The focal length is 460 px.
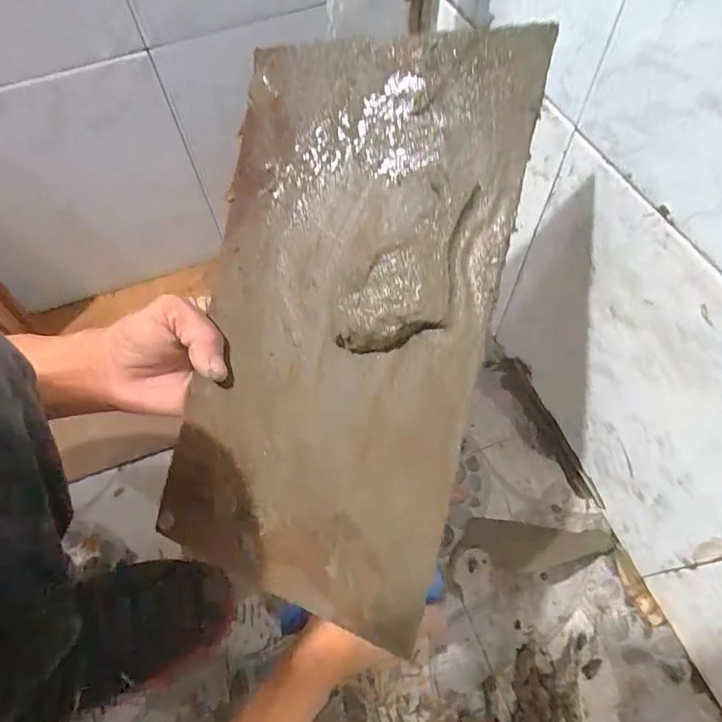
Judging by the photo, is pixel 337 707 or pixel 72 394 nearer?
pixel 72 394

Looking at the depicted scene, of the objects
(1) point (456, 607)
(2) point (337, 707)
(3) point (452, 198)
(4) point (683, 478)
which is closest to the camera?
(3) point (452, 198)

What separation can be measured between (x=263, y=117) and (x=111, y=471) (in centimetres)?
44.0

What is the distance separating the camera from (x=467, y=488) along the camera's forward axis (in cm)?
52.7

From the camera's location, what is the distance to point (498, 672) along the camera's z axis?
440mm

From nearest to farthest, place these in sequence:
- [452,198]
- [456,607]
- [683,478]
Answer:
[452,198] < [683,478] < [456,607]

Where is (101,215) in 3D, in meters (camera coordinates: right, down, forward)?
(-0.340, -0.190, 0.593)

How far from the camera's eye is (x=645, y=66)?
29.8cm

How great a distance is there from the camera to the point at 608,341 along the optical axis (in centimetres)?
40.9

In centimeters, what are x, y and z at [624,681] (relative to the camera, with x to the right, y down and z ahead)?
(24.0, 29.3, 43.1)

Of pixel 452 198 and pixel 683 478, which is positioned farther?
pixel 683 478

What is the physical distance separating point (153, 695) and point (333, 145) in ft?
1.685

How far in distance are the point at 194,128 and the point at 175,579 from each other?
552 millimetres

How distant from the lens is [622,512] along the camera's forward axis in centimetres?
46.6

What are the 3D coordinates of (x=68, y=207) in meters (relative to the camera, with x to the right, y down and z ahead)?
(-0.366, -0.191, 0.564)

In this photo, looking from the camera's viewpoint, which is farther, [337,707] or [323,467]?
[337,707]

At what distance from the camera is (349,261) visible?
283 mm

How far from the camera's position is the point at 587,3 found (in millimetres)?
328

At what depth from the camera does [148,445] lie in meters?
0.555

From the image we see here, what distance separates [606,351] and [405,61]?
0.939ft

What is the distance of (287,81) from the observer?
331mm

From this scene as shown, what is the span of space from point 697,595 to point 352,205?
0.424 metres

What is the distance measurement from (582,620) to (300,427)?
365mm
